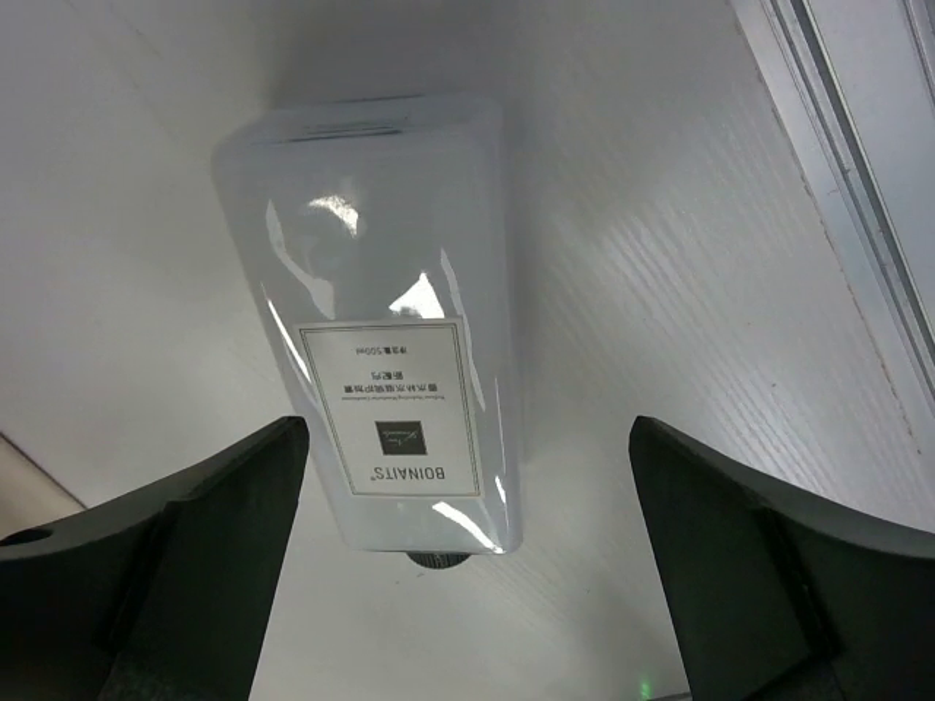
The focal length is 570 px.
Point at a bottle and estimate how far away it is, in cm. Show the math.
Location: (383, 367)
Edges: (270, 342), (511, 326)
Span in pixels = sqrt((511 - 270)^2 + (342 - 326)^2) = 242 px
True span: about 6.9 cm
Depth = focal length * true span / span in pixels = 570 * 6.9 / 242 = 16.3 cm
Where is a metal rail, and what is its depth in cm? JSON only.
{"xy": [862, 162], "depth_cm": 16.8}
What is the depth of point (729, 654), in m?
0.09
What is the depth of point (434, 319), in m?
0.16
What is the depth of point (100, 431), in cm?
26.4
